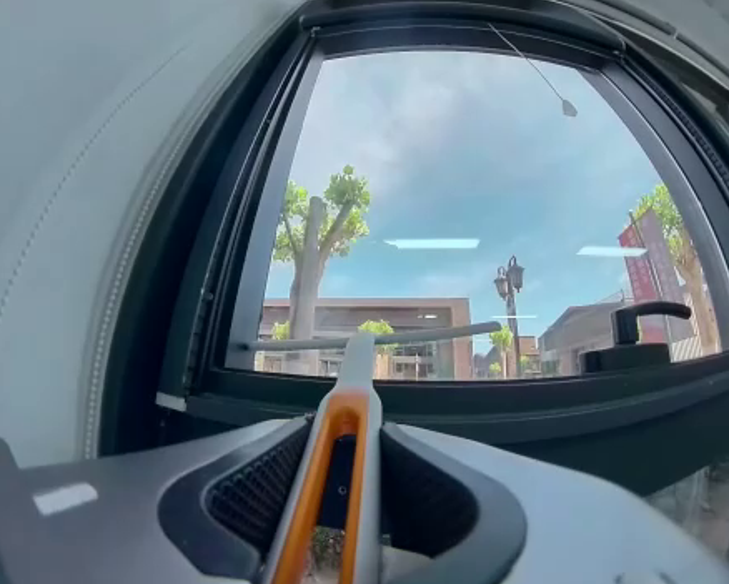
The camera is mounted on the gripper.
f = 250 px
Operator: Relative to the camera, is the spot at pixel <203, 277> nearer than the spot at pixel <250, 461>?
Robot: no
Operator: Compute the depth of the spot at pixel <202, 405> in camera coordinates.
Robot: 15.6 centimeters
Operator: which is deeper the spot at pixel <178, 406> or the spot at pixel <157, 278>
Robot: the spot at pixel <157, 278>
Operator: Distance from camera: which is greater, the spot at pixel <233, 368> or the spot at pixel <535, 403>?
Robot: the spot at pixel <233, 368>
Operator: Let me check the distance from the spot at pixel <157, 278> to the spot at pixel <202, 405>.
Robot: 11.6 centimeters
